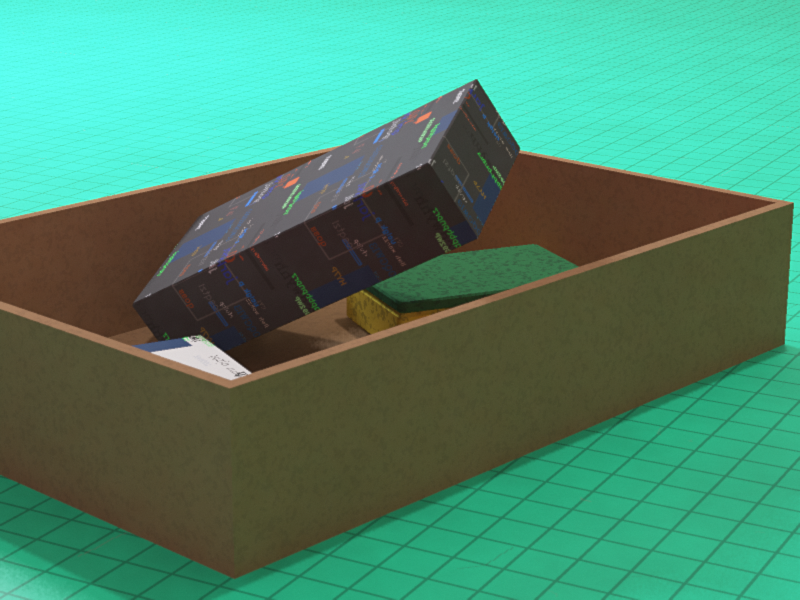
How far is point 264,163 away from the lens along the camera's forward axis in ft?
3.315

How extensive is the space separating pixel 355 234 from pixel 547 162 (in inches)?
8.78

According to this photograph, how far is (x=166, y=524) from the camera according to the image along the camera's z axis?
0.707 m

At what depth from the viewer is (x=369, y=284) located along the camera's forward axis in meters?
0.844

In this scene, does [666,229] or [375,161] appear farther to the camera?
[666,229]

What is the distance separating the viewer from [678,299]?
0.869 metres

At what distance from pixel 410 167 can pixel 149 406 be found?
0.593ft

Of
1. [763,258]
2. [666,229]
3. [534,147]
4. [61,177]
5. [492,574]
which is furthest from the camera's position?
[534,147]

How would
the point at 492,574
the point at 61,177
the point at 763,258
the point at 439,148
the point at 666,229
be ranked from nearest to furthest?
the point at 492,574, the point at 439,148, the point at 763,258, the point at 666,229, the point at 61,177

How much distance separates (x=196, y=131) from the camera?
1456 millimetres

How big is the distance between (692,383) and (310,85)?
820mm

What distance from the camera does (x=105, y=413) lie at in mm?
719

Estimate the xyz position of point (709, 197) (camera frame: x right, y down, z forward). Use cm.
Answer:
(16.0, -5.3, 95.6)

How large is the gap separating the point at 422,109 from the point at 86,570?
30.1 centimetres

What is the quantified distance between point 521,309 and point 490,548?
0.381 ft

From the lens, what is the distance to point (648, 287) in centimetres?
84.8

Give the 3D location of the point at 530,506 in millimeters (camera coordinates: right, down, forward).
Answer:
(53, 84, 750)

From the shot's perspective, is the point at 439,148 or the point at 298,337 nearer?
the point at 439,148

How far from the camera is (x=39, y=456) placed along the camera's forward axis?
757 mm

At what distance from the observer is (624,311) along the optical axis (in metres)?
0.837

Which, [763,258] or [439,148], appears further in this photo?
[763,258]

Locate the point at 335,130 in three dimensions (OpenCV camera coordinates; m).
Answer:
(-0.051, -0.134, 1.461)

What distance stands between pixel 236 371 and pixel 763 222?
0.915 feet
